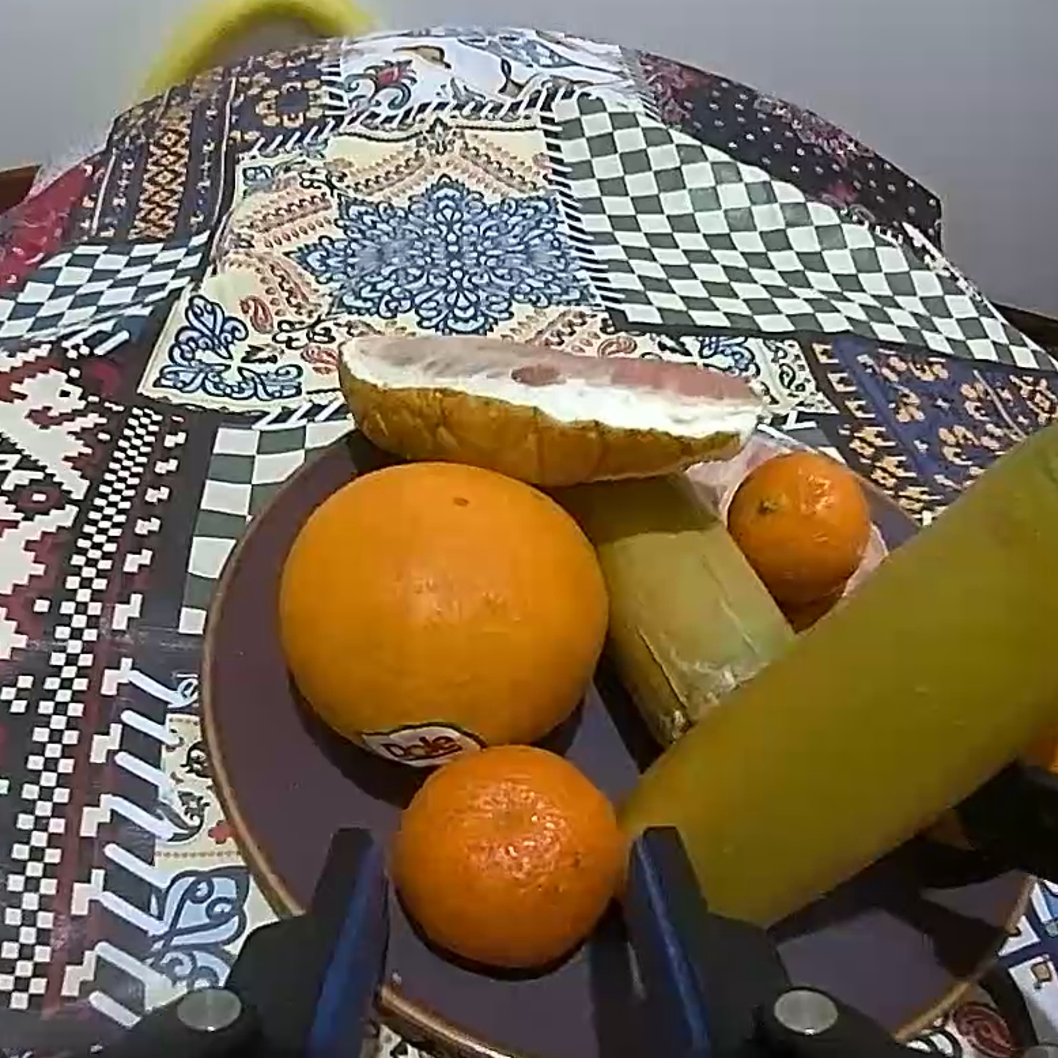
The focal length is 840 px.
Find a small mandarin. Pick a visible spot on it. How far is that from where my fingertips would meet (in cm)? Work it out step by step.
Where the fingertips would meet: pixel (511, 859), depth ≈ 13.1 cm
Small mandarin: pixel (507, 857), depth ≈ 12.7 cm
Ahead = object depth − fingertip depth = 12.7 − 13.1 = -0.4 cm
Right of the fingertips ≈ -0.1 cm
Down from the fingertips ≈ -0.1 cm
Straight-line distance = √(ahead² + right² + down²) = √((-0.4)² + (-0.1)² + (-0.1)²) = 0.4 cm
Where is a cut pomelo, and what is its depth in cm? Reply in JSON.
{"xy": [545, 426], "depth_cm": 16.1}
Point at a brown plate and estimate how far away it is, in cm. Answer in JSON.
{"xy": [294, 773], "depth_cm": 15.2}
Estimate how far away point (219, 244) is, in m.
0.320
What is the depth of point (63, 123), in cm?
101.5
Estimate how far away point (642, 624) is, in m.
0.165
